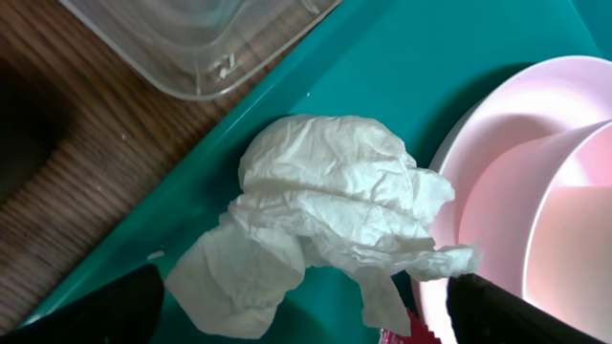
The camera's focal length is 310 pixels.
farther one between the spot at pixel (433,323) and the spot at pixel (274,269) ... the spot at pixel (433,323)
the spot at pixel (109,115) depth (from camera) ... 12cm
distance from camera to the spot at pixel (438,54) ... 15cm
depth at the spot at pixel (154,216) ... 11cm
